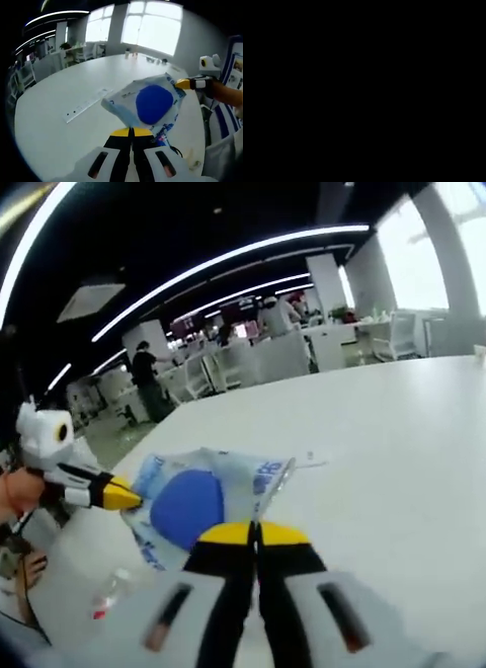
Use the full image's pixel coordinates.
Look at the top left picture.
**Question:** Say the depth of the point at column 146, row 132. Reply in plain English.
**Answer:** About 0.3 feet from the camera.

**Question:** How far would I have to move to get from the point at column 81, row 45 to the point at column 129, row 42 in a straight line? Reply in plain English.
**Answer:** My estimate is 6.0 feet.

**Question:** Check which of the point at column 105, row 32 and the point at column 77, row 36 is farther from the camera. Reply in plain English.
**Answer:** The point at column 77, row 36 is the farther one.

